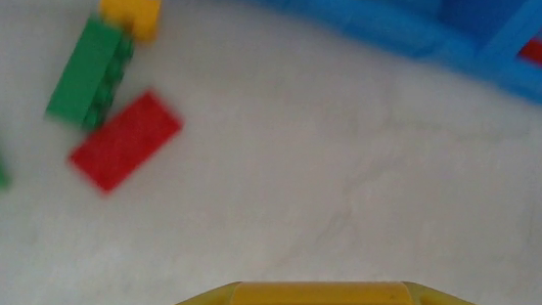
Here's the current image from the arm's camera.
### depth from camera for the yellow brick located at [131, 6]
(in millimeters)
Looks like 237 mm.

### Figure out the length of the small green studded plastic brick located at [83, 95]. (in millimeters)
I'd say 60 mm.

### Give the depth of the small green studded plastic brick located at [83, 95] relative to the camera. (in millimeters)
Around 225 mm.

